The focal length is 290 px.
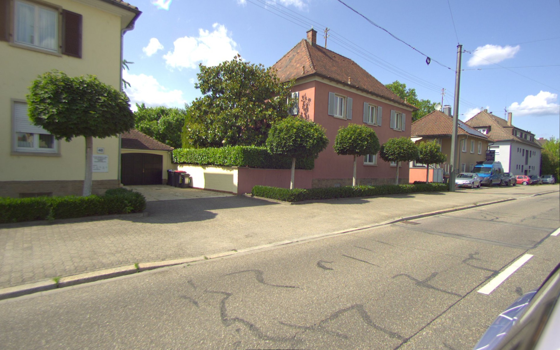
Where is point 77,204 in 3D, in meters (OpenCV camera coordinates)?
(-4.78, 0.75, 6.96)

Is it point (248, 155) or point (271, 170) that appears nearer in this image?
point (248, 155)

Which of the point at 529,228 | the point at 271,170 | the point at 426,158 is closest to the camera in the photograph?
the point at 529,228

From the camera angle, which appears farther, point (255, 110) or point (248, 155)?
point (255, 110)

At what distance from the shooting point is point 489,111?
167 feet

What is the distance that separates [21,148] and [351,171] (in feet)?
55.4

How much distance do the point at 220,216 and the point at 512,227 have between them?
8517 millimetres

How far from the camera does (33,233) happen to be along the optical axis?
18.8 feet

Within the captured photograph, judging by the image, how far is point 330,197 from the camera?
1313cm

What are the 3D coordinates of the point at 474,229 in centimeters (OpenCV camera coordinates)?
(541, 153, 789)

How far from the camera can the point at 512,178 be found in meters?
34.8

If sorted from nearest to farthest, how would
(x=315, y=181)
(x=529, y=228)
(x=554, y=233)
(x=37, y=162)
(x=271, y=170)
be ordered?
(x=554, y=233)
(x=529, y=228)
(x=37, y=162)
(x=271, y=170)
(x=315, y=181)

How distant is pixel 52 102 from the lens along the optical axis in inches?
265

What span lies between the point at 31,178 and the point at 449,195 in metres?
20.0

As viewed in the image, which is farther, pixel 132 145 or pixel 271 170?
pixel 132 145

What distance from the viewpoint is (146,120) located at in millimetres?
28657

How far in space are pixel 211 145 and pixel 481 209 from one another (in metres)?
15.3

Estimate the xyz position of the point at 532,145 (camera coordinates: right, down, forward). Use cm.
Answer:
(4617, -460, 5221)

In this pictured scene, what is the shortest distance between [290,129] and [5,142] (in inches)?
365

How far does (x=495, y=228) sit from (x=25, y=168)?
1405 cm

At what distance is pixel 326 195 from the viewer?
12964mm

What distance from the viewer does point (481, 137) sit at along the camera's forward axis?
36708mm

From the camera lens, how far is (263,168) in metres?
14.9
